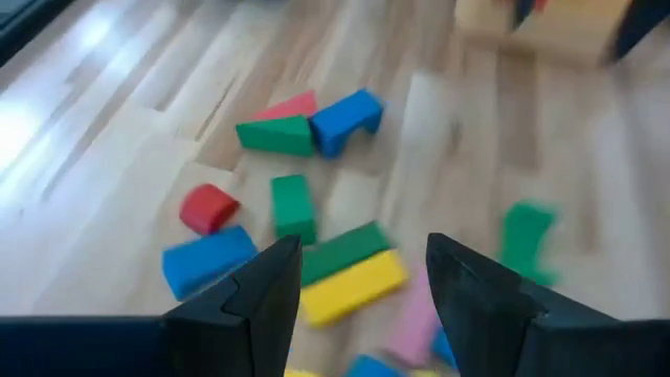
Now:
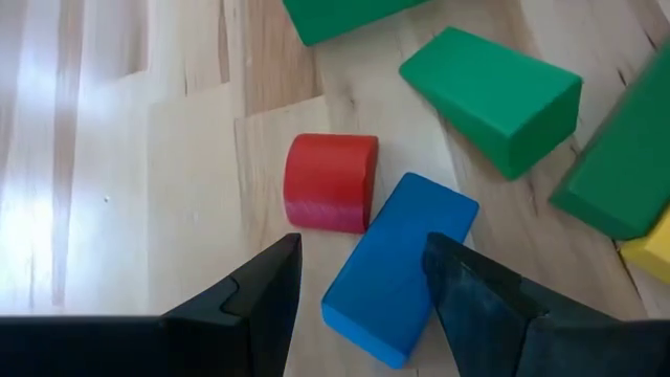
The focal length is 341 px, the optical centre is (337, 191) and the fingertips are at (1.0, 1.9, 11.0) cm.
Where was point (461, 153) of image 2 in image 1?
[269, 228]
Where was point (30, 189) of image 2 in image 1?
[60, 141]
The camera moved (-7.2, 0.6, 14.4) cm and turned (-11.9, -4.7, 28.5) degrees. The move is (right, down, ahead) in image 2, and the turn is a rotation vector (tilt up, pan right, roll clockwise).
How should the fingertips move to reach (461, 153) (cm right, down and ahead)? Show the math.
Match in image 1: (269, 228)
Lens distortion: small
Corrected for the turn = (269, 228) rotated by (11.9, 4.7, -28.5) degrees = (305, 180)
Shift in x = 305 - 461 = -156 px
Pixels from centre = 305 - 337 = -32 px
Depth = (focal length * move right - pixels from centre * move ahead) / shift = (341 * (-7.2) - (-32) * 14.4) / (-156) = (-2455.2 - (-460.8)) / (-156) = -1994.4 / (-156) = 12.8 cm
Right of the camera = (x - centre x) * depth / focal length = (461 - 337) * 12.8 / 341 = 4.7 cm
Down from the camera = (y - centre y) * depth / focal length = (153 - 191) * 12.8 / 341 = -1.4 cm
Offset = (right, down, depth) - fingertips = (4.7, -1.4, 12.8) - (1.0, 1.9, 11.0) = (3.7, -3.3, 1.8) cm
Would closing now pinch that exact spot? no
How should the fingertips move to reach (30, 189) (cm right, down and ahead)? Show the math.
Match in image 1: (60, 141)
Lens distortion: small
Corrected for the turn = (60, 141) rotated by (11.9, 4.7, -28.5) degrees = (93, 202)
Shift in x = 93 - 30 = 63 px
Pixels from centre = 93 - 337 = -244 px
Depth = (focal length * move right - pixels from centre * move ahead) / shift = (341 * (-7.2) - (-244) * 14.4) / 63 = (-2455.2 - (-3513.6)) / 63 = 1058.4 / 63 = 16.8 cm
Right of the camera ~ -15.3 cm
Down from the camera ~ -0.1 cm
Offset = (right, down, depth) - fingertips = (-15.3, -0.1, 16.8) - (1.0, 1.9, 11.0) = (-16.3, -2.0, 5.8) cm
Would closing now pinch that exact spot? no
